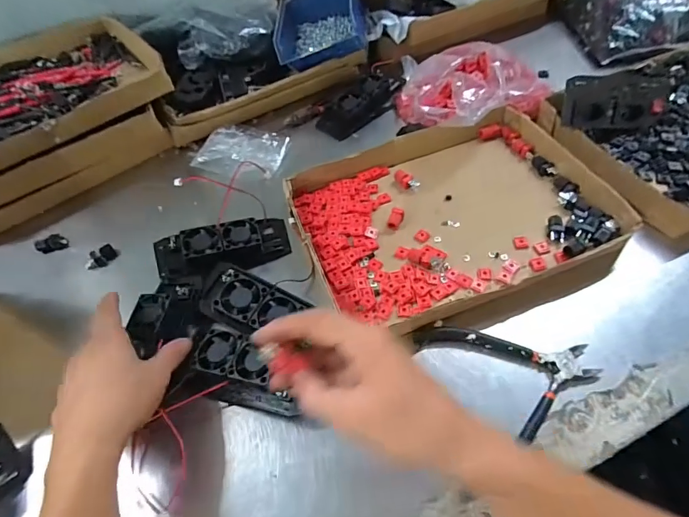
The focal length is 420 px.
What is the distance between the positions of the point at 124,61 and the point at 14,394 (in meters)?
0.463

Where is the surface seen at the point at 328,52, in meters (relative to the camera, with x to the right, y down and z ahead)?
(-0.023, -0.296, 0.611)

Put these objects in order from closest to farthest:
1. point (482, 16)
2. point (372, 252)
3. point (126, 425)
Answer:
point (126, 425) → point (372, 252) → point (482, 16)

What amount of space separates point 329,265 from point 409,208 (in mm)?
125

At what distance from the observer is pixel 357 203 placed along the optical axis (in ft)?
1.616

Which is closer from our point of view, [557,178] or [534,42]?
[557,178]

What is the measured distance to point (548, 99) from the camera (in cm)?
53.0

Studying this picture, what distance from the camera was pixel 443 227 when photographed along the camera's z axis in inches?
18.44

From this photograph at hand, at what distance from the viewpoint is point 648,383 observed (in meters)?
0.352

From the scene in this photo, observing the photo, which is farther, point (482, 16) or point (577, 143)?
point (482, 16)

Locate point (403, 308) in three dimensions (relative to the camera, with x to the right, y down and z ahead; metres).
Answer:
(0.056, 0.048, 0.406)

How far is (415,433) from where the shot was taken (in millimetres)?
236

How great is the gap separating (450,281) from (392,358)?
0.190m

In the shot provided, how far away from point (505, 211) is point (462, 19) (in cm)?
35.4

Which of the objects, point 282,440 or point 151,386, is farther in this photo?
point 282,440

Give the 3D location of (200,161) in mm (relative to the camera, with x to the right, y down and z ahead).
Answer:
(-187, -126, 551)

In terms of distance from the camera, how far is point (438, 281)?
1.377 ft

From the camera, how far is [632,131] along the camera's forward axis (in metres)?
0.522

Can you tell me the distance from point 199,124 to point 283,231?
22.3cm

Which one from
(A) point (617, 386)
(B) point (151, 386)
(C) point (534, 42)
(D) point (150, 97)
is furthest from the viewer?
(C) point (534, 42)

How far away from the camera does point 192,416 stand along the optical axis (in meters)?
0.371

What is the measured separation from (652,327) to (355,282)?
27.2cm

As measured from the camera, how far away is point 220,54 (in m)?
0.610
